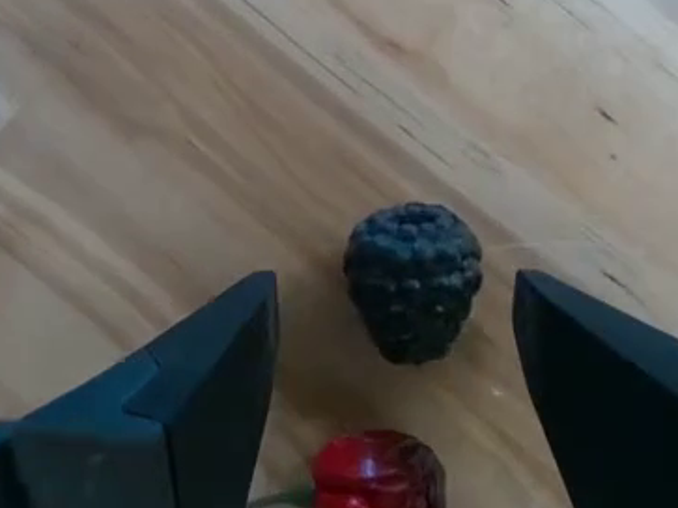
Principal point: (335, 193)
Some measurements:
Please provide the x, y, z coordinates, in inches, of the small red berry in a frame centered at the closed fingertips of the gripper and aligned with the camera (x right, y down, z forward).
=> (-0.2, 1.1, -0.5)
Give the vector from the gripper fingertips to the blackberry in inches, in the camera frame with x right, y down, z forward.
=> (0.0, -0.2, -0.5)
